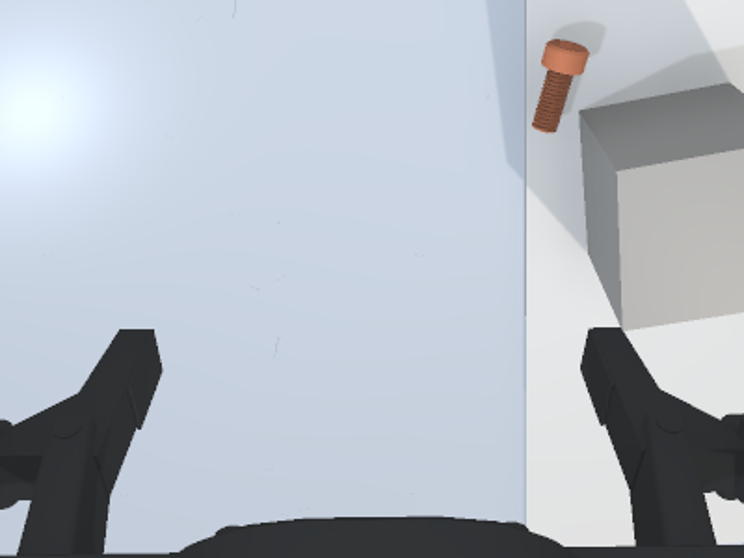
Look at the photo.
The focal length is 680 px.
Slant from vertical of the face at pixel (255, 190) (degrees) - 90°
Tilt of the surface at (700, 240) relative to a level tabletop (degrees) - 0°
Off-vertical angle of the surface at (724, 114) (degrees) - 0°
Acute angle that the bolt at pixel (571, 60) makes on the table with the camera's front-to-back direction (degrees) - 6°
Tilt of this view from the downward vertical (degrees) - 36°
